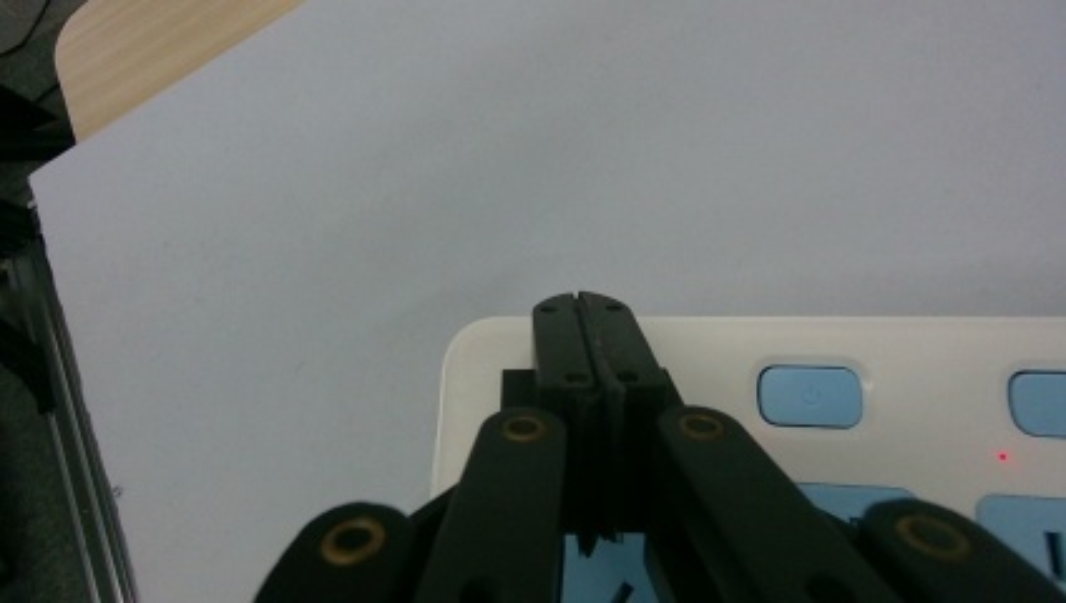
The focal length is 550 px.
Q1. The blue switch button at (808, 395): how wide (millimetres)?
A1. 11

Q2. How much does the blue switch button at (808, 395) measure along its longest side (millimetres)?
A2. 18

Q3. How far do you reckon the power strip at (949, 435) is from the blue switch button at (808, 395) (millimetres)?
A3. 24

